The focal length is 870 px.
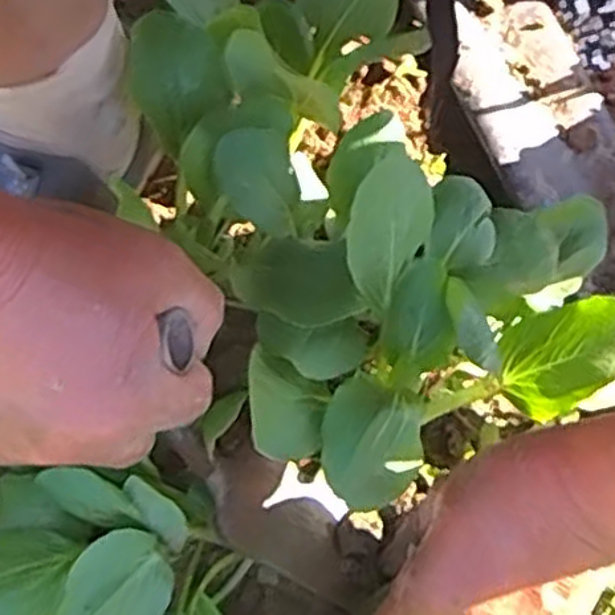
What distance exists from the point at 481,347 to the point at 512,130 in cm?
22.8

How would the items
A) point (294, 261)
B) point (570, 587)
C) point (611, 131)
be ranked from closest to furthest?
point (570, 587), point (294, 261), point (611, 131)

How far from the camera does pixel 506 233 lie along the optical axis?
0.432m

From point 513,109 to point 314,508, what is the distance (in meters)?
0.290

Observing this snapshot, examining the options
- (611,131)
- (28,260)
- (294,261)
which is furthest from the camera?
(611,131)

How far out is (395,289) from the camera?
0.407m

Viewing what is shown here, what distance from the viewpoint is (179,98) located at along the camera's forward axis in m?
0.431

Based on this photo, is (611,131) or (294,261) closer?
(294,261)

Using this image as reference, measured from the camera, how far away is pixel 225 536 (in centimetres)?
40.0

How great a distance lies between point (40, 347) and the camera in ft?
0.935

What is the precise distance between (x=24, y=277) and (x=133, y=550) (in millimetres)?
147

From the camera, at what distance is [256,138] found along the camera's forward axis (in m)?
0.411

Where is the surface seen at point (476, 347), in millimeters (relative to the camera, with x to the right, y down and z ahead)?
(72, 17, 368)

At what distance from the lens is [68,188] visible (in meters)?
0.431

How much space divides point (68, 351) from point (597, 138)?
1.300 feet

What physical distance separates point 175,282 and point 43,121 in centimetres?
13.7

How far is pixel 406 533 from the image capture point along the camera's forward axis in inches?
16.41

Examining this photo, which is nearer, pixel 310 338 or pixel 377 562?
pixel 310 338

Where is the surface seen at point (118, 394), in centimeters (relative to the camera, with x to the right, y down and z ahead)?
(-6.1, 2.8, 29.2)

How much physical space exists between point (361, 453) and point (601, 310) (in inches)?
5.19

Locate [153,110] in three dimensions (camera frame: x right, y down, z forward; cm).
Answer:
(-7.5, -9.6, 43.0)

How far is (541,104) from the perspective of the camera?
0.561 meters
